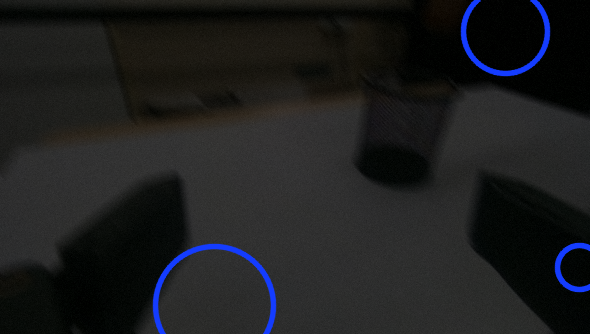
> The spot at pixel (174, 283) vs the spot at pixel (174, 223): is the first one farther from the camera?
Yes
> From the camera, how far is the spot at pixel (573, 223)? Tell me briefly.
I'd say 6.4 centimetres.
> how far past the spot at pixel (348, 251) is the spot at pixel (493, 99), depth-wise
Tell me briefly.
Around 32.2 centimetres, I think.
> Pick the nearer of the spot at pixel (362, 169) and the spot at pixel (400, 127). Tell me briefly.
Should be the spot at pixel (400, 127).
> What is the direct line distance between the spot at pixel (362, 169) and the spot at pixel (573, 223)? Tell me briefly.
Looks like 26.1 centimetres.
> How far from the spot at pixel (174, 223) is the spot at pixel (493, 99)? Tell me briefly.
That's roughly 63.2 centimetres.
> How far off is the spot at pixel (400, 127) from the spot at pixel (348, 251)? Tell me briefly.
I'd say 12.4 centimetres.
